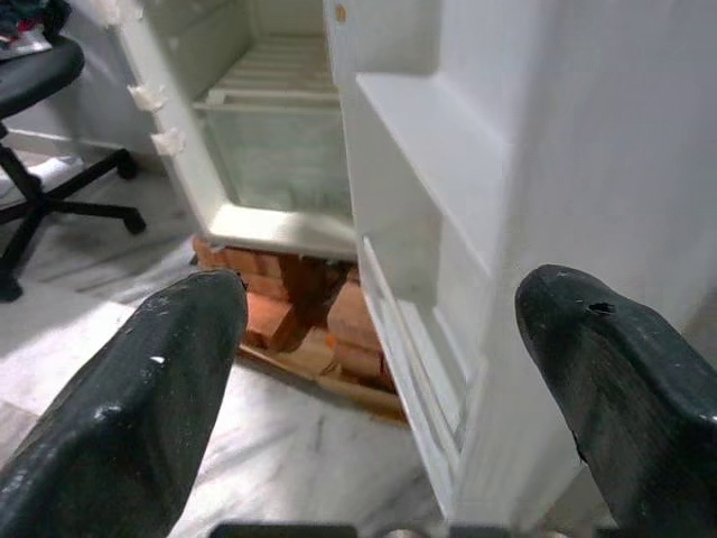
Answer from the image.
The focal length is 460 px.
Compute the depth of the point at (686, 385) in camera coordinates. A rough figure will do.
6cm
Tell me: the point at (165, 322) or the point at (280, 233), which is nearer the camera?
the point at (165, 322)
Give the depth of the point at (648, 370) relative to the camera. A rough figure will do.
6cm
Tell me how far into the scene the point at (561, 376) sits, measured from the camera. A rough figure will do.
9cm
